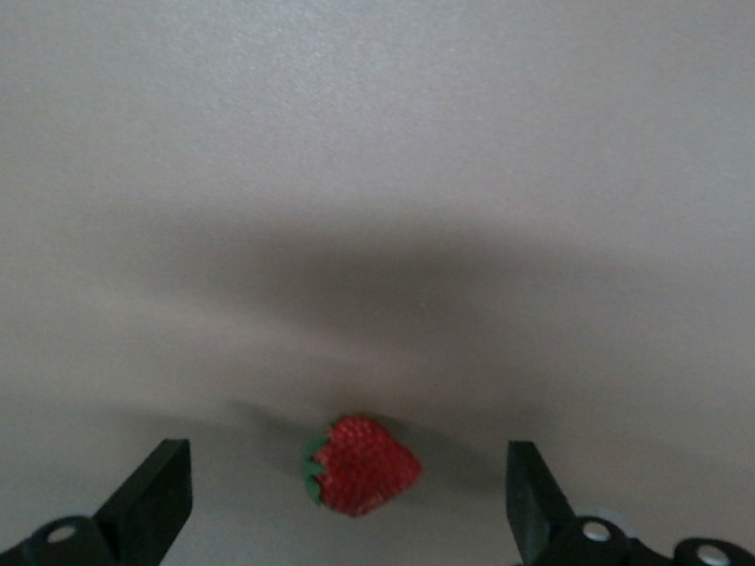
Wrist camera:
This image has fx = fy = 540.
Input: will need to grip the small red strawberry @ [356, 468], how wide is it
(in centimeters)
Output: 3.1 centimeters
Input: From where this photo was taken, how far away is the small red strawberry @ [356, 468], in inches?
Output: 6.7 inches
